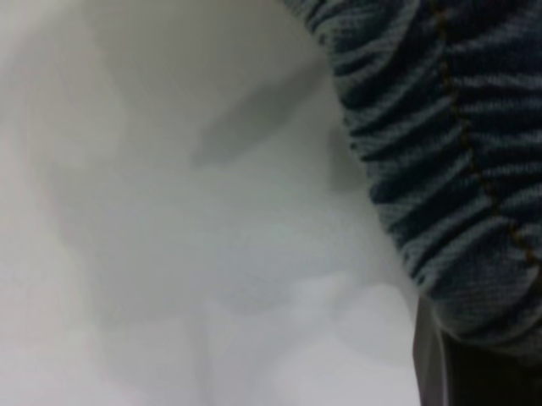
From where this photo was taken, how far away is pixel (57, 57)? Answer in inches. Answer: 4.5
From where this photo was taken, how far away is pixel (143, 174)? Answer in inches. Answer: 5.0
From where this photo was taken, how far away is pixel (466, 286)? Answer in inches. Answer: 3.8
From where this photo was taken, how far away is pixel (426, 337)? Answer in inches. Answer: 4.7
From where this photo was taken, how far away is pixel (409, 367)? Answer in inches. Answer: 6.2
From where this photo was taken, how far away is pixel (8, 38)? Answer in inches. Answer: 4.4
